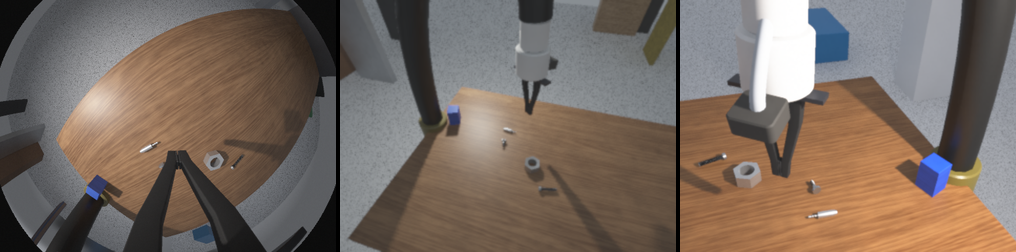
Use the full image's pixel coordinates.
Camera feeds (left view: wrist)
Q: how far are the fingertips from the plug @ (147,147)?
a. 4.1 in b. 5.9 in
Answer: a
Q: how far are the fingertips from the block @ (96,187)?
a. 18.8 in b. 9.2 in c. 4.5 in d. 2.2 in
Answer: b
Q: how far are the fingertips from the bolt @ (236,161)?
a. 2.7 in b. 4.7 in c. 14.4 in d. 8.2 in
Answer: d
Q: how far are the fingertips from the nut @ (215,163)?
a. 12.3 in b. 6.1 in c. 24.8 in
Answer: b
